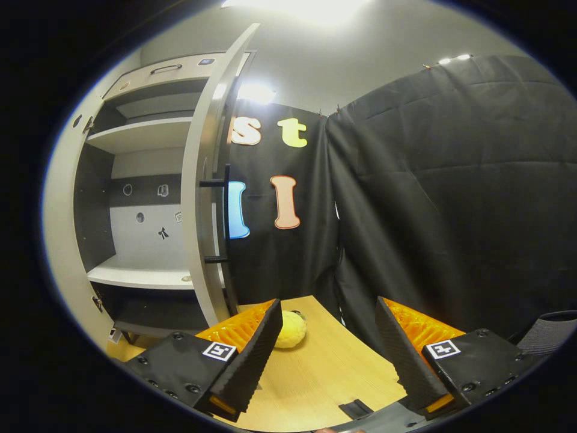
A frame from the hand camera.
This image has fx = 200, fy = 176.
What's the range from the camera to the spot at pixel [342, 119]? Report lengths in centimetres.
102.9 cm
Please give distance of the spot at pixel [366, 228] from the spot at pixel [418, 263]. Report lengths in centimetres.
32.5 cm
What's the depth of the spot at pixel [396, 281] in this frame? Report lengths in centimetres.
70.1 cm
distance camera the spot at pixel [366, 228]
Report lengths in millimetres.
869 mm
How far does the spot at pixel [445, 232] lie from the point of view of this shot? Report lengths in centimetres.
50.7 cm
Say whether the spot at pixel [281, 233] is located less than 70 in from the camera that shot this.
yes
